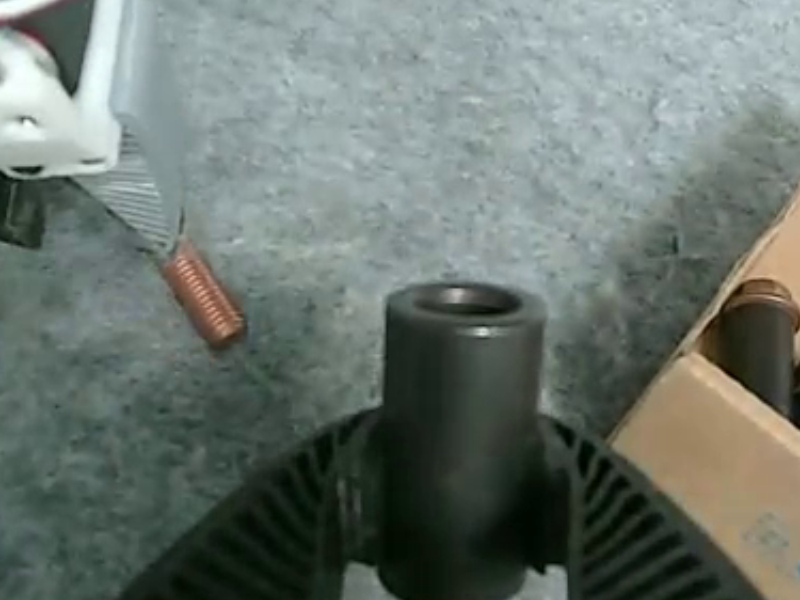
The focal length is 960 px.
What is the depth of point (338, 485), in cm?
10.9
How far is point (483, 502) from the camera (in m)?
0.113
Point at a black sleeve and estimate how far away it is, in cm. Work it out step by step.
Location: (461, 359)
Endpoints: (385, 446), (545, 446)
Apparent span = 545 - 385 = 160 px
Actual span ~ 2.0 cm
Depth = focal length * actual span / apparent span = 960 * 2.0 / 160 = 12.0 cm
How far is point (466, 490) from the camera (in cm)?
11.2
